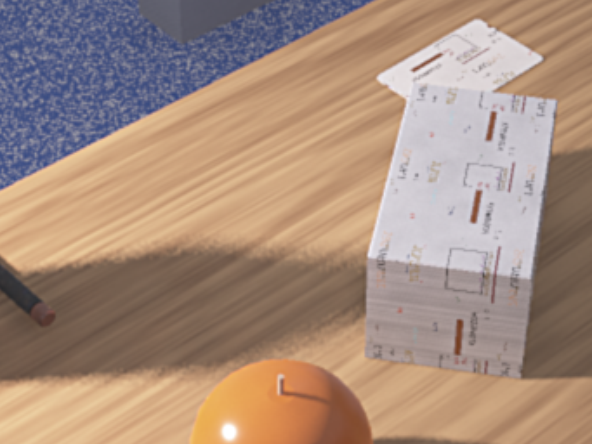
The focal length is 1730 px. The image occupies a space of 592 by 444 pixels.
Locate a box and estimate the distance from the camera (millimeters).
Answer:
(460, 231), 794 millimeters

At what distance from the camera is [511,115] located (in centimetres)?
85.7

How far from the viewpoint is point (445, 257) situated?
781 mm

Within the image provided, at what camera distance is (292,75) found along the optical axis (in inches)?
39.02

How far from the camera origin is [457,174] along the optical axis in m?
0.824

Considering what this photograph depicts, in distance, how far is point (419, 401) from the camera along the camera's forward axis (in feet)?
2.647

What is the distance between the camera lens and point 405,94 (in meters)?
0.976
